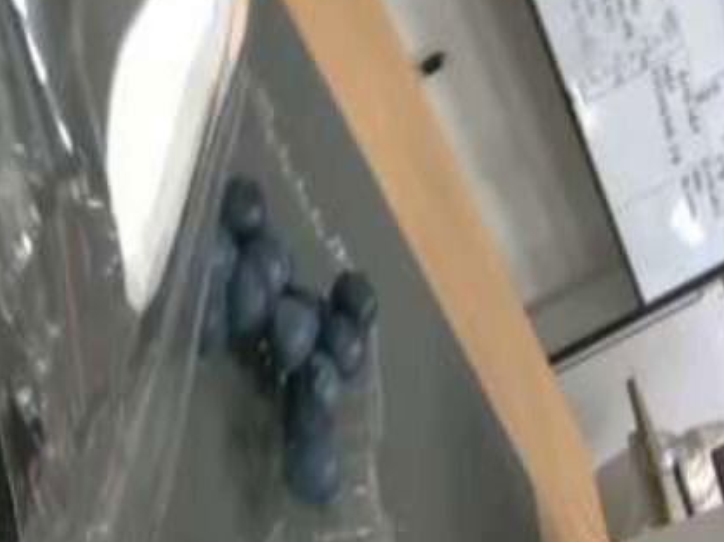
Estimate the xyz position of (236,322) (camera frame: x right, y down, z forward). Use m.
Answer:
(-0.040, 0.012, 0.267)

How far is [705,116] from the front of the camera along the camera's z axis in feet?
9.397

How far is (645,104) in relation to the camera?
2.847 metres

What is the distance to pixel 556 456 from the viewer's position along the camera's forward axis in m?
0.779

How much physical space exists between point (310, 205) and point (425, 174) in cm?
26.7

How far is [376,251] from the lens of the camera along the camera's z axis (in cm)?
47.1

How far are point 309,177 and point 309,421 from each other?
15.7cm

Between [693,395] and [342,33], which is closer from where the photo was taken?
[342,33]

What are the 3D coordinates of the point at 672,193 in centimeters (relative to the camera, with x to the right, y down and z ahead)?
(108.3, -20.4, 301.4)

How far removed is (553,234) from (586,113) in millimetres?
682

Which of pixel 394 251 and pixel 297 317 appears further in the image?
pixel 394 251

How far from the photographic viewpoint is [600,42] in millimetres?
2743

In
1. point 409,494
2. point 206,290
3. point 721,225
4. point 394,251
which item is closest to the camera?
point 206,290

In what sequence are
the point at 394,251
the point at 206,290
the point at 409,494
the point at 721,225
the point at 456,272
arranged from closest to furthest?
1. the point at 206,290
2. the point at 409,494
3. the point at 394,251
4. the point at 456,272
5. the point at 721,225

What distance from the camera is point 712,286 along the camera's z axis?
3.227m

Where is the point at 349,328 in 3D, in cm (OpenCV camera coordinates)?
(-0.5, 1.5, 30.0)

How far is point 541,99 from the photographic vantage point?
317.2 cm

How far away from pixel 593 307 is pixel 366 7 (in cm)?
308.3

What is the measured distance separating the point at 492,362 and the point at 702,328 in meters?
2.897

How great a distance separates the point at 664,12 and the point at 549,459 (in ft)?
7.272

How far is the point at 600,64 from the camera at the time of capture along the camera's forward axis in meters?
2.777

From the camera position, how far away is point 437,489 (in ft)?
1.428

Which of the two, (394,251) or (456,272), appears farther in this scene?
(456,272)
